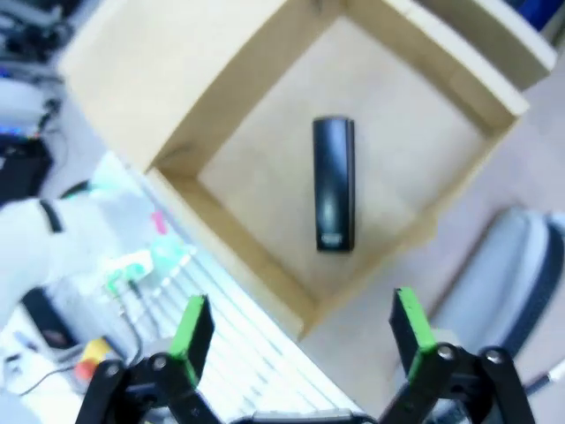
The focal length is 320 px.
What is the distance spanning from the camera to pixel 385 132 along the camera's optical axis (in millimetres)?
272

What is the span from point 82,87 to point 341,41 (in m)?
0.258

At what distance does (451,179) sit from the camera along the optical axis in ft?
0.847

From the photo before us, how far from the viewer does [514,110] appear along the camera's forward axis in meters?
0.167

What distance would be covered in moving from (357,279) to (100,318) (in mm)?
557

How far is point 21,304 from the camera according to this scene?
0.547 m

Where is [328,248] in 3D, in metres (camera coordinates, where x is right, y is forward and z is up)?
(0.039, 0.264, -0.024)

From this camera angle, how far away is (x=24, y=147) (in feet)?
4.706

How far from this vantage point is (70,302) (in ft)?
1.942

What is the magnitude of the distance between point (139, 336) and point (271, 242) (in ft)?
1.318

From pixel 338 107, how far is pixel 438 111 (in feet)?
0.303

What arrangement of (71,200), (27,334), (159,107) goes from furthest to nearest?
(27,334) → (71,200) → (159,107)

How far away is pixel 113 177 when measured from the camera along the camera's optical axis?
0.521 m

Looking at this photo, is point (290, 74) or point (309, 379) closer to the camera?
point (290, 74)

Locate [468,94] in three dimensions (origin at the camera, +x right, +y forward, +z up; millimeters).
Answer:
(151, 217, 101)

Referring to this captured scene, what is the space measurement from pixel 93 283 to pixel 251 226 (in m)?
0.315

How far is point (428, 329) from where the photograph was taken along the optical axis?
0.106 meters

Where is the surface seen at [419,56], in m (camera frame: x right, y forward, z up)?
(0.116, 0.231, 0.136)

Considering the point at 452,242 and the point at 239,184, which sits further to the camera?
the point at 239,184

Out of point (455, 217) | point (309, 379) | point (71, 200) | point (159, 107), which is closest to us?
point (159, 107)

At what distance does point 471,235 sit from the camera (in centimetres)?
25.9

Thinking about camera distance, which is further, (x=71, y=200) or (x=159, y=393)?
(x=71, y=200)

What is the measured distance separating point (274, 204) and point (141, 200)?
0.301m
